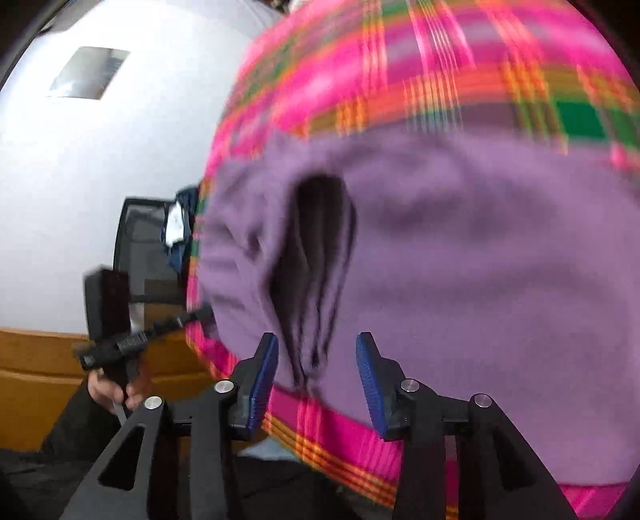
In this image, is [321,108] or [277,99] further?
[277,99]

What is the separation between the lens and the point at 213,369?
0.29 meters

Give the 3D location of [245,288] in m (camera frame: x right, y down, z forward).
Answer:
(-0.063, 0.013, 0.204)

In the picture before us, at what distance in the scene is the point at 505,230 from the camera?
87mm

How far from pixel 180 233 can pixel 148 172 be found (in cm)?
48.6

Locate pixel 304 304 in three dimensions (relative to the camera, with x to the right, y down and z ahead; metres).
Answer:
(-0.010, 0.021, 0.166)

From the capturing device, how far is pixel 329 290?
157mm

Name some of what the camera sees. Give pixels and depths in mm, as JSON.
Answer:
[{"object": "ribbed waistband", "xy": [315, 280], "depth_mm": 162}]

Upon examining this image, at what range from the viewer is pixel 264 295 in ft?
0.56

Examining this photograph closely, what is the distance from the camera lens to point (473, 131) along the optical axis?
9.7 centimetres

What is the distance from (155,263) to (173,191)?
0.37m

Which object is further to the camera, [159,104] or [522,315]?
[159,104]

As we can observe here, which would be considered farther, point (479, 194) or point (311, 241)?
point (311, 241)

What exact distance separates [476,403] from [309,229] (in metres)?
0.14

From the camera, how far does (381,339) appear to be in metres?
0.13

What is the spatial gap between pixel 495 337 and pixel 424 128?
121 mm

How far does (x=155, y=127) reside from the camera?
83.7cm

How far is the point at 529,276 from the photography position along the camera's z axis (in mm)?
78
